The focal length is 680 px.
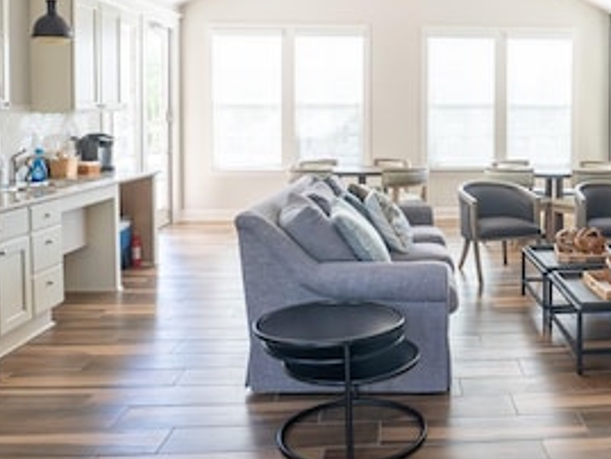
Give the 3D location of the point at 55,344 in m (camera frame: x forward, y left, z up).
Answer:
(4.71, 1.43, -0.65)

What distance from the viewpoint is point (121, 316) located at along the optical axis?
5192 mm

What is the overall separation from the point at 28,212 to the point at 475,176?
17.6 feet

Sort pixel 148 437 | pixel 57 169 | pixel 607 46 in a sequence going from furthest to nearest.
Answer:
pixel 607 46
pixel 57 169
pixel 148 437

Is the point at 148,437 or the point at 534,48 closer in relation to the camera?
the point at 148,437

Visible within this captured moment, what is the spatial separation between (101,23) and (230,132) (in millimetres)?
2825

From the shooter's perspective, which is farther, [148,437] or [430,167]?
[430,167]

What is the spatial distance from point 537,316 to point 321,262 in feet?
5.93

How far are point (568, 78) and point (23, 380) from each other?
672cm

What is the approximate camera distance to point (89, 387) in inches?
156

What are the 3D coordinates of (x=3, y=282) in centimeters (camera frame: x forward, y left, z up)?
(441, 163, -26)

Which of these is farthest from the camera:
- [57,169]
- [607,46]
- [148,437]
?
[607,46]

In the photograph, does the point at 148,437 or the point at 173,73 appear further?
the point at 173,73

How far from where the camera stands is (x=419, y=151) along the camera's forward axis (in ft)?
27.8

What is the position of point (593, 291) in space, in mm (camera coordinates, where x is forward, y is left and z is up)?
(3571, -1581, -356)

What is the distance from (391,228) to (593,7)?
18.0 feet

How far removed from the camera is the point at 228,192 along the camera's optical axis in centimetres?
897

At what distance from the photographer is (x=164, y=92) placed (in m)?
8.36

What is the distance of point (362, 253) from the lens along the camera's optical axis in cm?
346

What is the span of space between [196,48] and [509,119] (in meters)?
4.01

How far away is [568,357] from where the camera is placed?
374cm

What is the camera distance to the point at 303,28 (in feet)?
27.7

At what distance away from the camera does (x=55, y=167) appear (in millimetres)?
5759
